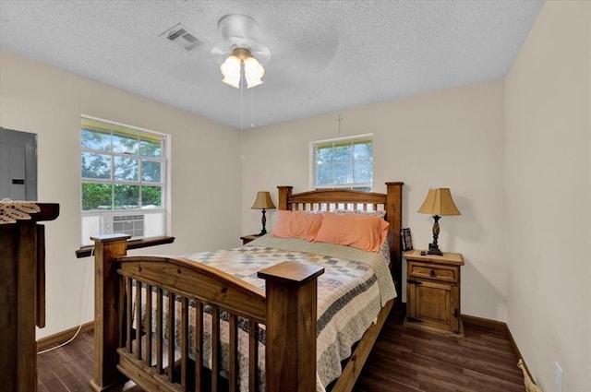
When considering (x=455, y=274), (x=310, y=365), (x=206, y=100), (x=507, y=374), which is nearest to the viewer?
(x=310, y=365)

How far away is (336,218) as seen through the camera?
2.85 metres

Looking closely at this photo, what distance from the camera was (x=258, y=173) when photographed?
4203 mm

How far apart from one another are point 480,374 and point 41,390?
2.95m

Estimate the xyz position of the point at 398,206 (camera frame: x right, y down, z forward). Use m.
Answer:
(1.14, 0.11, 2.94)

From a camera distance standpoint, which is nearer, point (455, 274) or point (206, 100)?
point (455, 274)

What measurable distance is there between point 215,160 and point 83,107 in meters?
1.64

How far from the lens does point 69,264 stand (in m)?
2.42

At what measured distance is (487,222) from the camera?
2.61m

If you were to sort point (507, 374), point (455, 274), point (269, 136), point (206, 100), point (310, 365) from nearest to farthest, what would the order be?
point (310, 365), point (507, 374), point (455, 274), point (206, 100), point (269, 136)

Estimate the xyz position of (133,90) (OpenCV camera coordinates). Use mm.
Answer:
(-1731, -1124, 2832)

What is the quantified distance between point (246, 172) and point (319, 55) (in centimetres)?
254

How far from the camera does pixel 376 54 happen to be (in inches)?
83.9

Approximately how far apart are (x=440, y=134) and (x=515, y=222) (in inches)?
44.8

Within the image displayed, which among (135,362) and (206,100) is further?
(206,100)

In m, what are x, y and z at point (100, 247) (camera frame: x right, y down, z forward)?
(-1.24, 0.33, 1.69)

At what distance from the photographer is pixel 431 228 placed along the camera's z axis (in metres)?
2.87

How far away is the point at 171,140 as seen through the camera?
330cm

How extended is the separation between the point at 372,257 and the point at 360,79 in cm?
170

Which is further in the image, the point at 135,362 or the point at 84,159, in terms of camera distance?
the point at 84,159

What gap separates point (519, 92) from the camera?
2102 mm

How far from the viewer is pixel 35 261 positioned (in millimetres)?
662

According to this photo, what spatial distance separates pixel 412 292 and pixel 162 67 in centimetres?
313
